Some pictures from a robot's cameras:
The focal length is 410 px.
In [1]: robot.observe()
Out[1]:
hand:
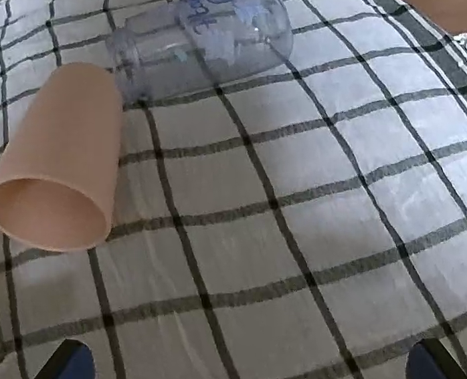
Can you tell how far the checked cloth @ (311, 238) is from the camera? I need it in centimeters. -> 23
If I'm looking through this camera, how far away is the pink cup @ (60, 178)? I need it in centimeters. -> 19
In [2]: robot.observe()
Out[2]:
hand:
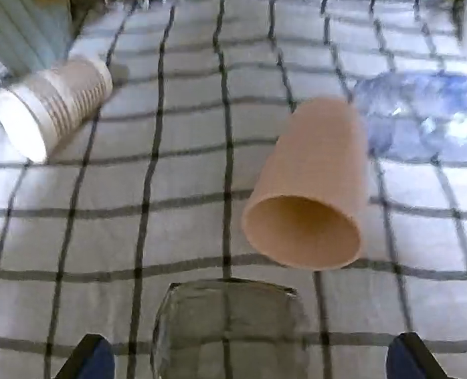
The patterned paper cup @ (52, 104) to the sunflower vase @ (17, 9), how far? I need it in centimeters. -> 14
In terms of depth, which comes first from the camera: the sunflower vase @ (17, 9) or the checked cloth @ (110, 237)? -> checked cloth
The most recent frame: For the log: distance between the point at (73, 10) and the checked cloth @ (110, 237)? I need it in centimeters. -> 36
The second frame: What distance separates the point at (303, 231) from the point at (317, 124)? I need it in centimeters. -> 7
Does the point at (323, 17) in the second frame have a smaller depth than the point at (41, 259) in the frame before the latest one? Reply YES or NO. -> NO
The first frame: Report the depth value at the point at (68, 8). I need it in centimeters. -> 38
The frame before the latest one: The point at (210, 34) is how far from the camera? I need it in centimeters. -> 25
